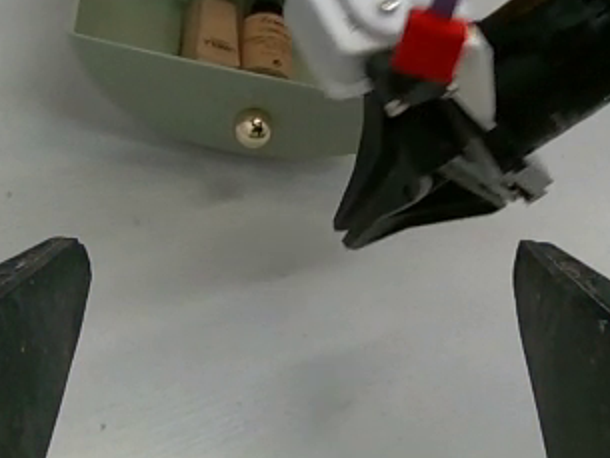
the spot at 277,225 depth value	0.48 metres.
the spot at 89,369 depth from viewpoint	0.40 metres.
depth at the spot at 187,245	0.45 metres.
